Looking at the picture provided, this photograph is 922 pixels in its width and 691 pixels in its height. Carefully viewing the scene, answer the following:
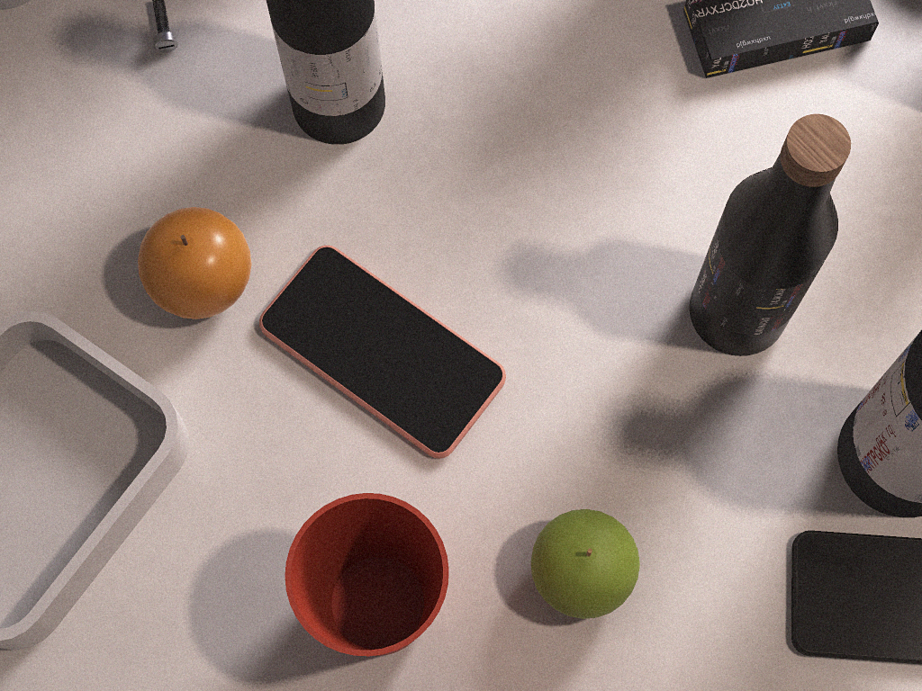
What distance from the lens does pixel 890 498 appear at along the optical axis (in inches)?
34.31

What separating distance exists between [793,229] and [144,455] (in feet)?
1.31

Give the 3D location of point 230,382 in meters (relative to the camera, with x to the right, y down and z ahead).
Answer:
(-0.139, 0.023, 0.929)

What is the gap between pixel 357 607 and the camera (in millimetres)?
881

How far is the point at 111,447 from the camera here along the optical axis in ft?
3.00

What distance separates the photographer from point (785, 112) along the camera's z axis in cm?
98.3

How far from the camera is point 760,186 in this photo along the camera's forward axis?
0.78m

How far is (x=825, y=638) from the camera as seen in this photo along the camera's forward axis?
0.87 meters

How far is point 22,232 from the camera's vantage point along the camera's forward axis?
3.153 feet

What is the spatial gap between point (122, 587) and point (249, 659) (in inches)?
3.37

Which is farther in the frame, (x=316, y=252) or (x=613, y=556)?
(x=316, y=252)

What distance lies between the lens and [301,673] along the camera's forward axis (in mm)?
874

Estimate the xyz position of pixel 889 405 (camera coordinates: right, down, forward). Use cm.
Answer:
(22.2, 3.1, 79.9)

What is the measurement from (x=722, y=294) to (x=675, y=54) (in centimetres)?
21.1

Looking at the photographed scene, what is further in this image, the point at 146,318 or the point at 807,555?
the point at 146,318

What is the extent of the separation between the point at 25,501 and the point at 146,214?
0.19 meters

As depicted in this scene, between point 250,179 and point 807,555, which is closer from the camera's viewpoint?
point 807,555
